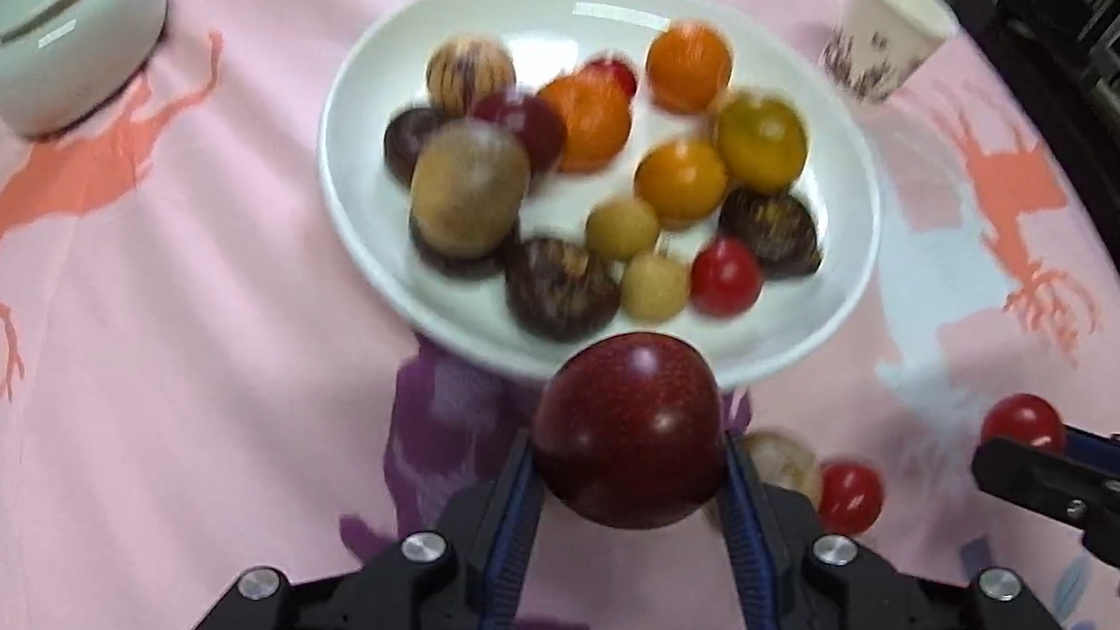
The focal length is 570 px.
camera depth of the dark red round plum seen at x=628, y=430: 10 cm
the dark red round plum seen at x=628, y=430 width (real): 4 cm
